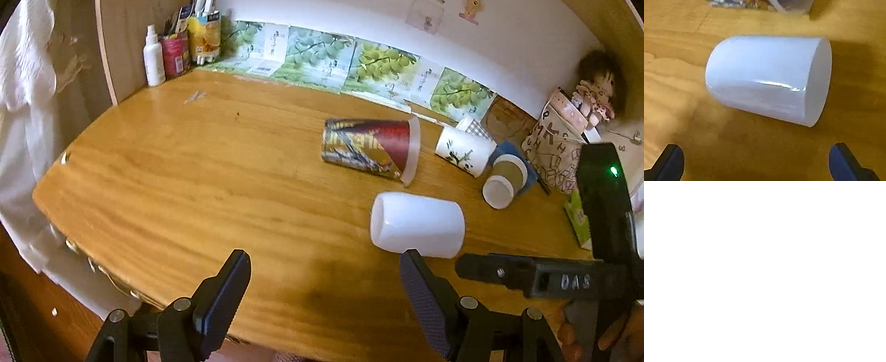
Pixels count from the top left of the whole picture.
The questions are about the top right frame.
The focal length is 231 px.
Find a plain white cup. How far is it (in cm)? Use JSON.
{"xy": [769, 80], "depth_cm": 14.8}
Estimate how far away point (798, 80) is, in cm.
13.7
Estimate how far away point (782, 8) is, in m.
0.19
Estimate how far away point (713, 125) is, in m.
0.22
